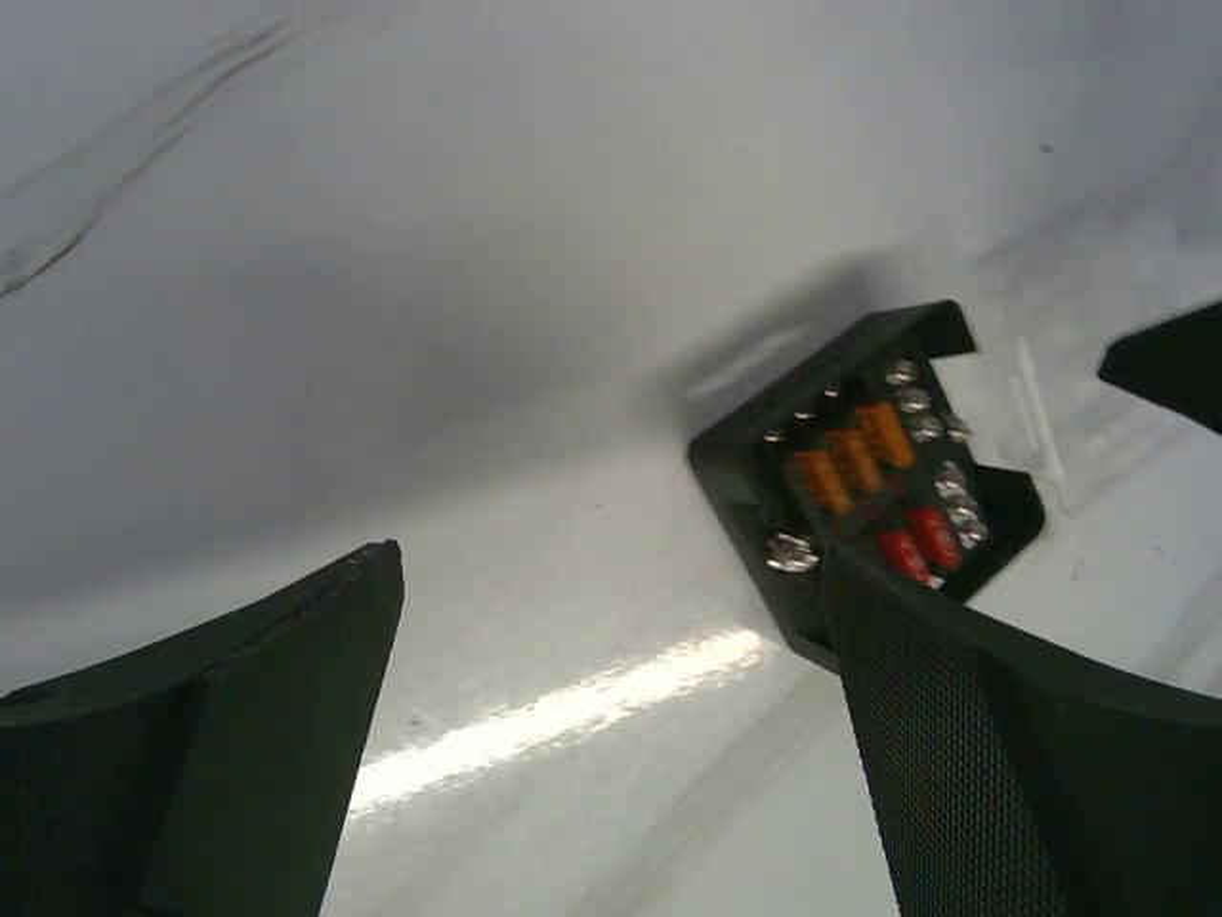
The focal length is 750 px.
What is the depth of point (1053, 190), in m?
0.274
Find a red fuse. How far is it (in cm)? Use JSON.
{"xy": [936, 539], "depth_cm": 22.1}
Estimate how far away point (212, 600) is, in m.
0.183
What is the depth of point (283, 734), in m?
0.102
